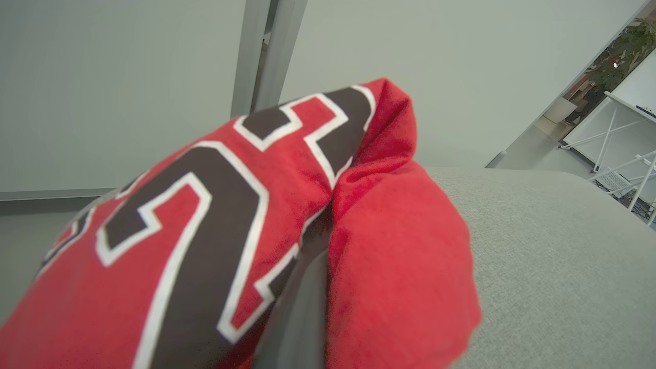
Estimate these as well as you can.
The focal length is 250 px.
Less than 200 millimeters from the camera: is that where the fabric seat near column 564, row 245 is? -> no
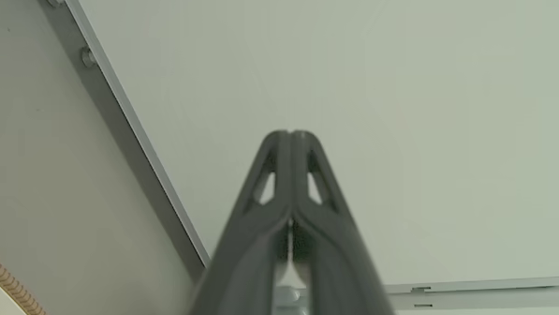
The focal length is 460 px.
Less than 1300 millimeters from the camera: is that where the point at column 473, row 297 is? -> yes
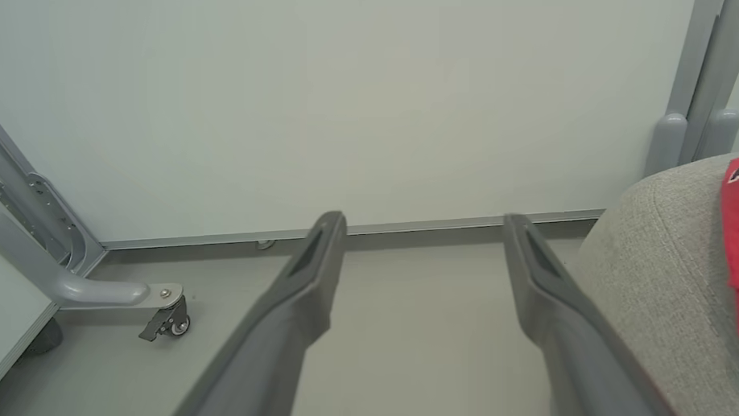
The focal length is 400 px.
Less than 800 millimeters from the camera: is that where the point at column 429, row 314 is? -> yes
